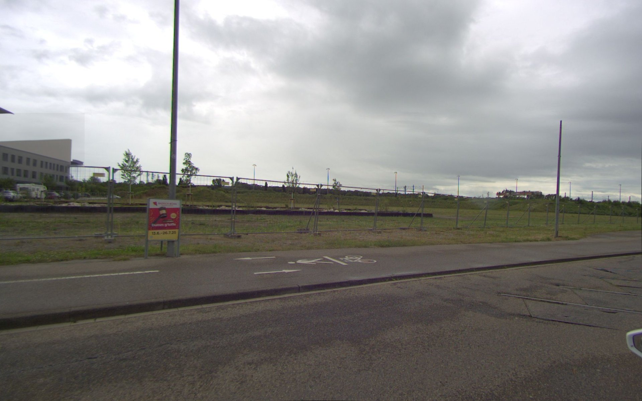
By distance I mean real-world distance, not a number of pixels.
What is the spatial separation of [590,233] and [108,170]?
2240 centimetres

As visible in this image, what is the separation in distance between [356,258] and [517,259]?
434cm

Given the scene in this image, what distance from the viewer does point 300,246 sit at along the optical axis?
9.54 meters

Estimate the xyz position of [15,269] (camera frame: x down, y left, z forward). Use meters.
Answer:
(1.13, 5.50, 5.88)

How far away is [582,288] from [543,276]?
1087 millimetres

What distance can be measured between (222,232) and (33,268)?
712cm

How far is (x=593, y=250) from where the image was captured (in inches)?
437

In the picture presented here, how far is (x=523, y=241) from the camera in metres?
13.3

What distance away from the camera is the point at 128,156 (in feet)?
122

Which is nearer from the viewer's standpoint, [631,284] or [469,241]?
[631,284]

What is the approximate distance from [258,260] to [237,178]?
15.2ft

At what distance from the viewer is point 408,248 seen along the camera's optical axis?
1004cm

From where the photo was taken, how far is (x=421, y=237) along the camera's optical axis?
12564 mm

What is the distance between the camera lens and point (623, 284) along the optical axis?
267 inches

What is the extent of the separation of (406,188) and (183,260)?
1220 cm

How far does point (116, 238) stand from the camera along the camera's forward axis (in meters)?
9.98

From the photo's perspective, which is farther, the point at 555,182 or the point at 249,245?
the point at 555,182

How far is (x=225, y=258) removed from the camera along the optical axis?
743 cm

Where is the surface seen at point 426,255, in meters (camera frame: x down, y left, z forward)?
(1.36, -2.75, 8.82)

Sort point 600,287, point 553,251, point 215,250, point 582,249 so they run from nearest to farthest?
point 600,287
point 215,250
point 553,251
point 582,249

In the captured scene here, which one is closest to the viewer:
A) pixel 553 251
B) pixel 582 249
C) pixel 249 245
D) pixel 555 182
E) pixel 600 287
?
pixel 600 287

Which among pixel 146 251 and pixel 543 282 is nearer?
pixel 543 282

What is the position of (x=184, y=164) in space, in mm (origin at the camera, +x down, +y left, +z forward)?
(-3964, 14927, 35329)
